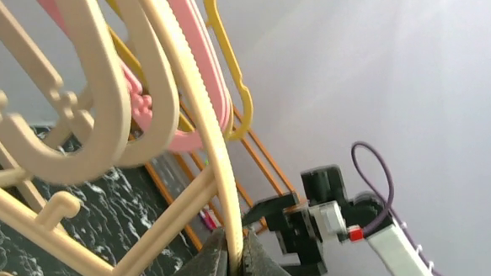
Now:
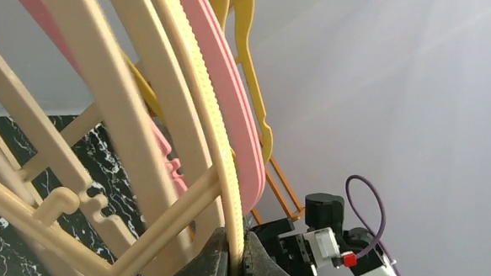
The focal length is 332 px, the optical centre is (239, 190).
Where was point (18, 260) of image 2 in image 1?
[18, 253]
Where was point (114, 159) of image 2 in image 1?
[114, 167]
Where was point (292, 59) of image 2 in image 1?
[279, 61]
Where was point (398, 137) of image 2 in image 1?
[390, 121]
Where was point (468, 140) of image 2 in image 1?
[459, 114]
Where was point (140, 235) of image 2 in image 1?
[141, 236]
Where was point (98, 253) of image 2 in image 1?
[99, 252]
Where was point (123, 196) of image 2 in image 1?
[123, 200]
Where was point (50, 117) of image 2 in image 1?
[51, 128]
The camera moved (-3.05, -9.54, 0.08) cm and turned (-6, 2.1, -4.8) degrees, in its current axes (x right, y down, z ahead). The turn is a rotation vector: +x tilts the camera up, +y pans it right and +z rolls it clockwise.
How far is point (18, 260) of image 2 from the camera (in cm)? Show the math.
Match in image 1: (18, 253)
Lens distortion: small
With the camera's turn undone = (18, 253) rotated by (6, -2.1, 4.8) degrees = (0, 199)
Disparity in y = 199 - 260 = -61 px
Pixels from centre = 199 - 190 = 9 px
Depth = (focal length * move down - pixels from centre * move ahead) / disparity = (332 * (-9.54) - 9 * 0.08) / (-61) = (-3167.28 - 0.72) / (-61) = -3168 / (-61) = 51.9 cm
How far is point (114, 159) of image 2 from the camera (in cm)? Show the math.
Match in image 1: (114, 167)
Lens distortion: small
With the camera's turn undone = (114, 167) rotated by (6, -2.1, 4.8) degrees = (102, 120)
Disparity in y = 120 - 159 = -39 px
Pixels from centre = 120 - 190 = -70 px
Depth = (focal length * move down - pixels from centre * move ahead) / disparity = (332 * (-9.54) - (-70) * 0.08) / (-39) = (-3167.28 - (-5.6)) / (-39) = -3161.68 / (-39) = 81.1 cm
